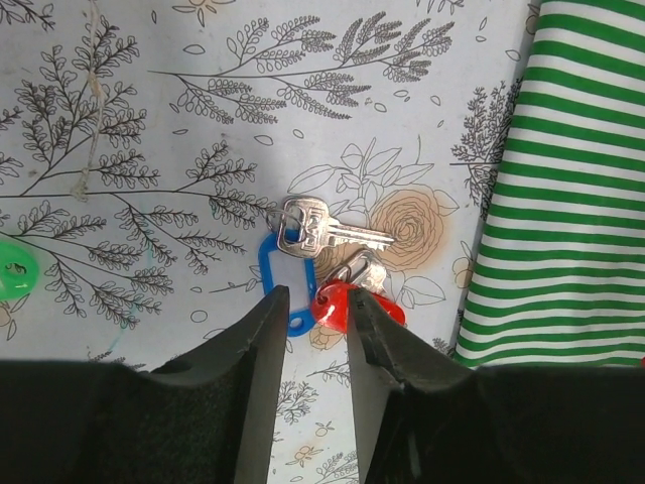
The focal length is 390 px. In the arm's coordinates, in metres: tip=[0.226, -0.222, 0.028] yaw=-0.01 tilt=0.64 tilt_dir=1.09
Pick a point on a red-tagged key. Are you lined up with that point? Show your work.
Red-tagged key: at (330, 303)
Going straight down, the gripper lands at: (302, 279)
Error right in the image ~ 0.010 m
Error up in the image ~ -0.011 m
Image right, in the arm's axes = (cos(yaw), sin(yaw)) = (cos(-0.01), sin(-0.01)) = (1.000, -0.010)
Image up, in the arm's axes = (-sin(yaw), cos(yaw)) = (0.010, 1.000)
Move = error right * image right + error up * image up = 0.010 * (1.000, -0.010) + (-0.011) * (0.010, 1.000) = (0.010, -0.011) m
Goal = tip + move = (0.226, -0.222) + (0.010, -0.011) = (0.236, -0.233) m
Distance to move = sqrt(0.010**2 + (-0.011)**2) = 0.015 m
Lined up (within 0.02 m)? 0.015 < 0.02, so yes
